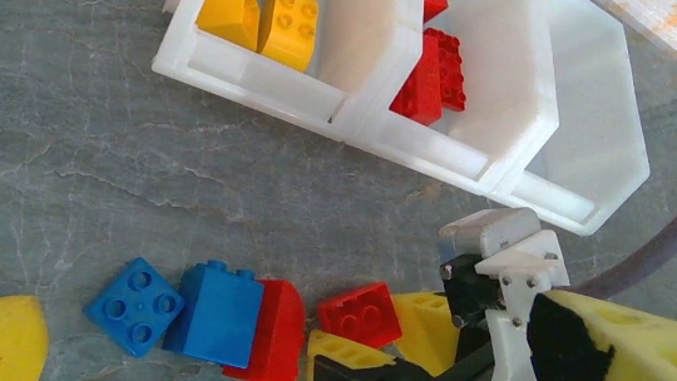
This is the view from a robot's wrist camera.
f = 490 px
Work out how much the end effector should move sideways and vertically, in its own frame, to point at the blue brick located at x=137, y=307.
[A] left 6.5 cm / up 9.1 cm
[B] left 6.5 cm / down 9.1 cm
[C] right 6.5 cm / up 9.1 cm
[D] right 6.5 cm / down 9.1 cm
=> B
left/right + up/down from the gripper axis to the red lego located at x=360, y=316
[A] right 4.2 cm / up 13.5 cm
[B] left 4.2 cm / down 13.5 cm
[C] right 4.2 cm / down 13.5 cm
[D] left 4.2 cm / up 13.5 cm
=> C
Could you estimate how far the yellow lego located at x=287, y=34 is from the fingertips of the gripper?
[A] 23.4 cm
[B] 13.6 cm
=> A
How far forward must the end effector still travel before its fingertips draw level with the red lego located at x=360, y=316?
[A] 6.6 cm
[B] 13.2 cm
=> B
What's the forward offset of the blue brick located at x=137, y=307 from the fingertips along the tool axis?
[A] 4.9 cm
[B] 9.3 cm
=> B
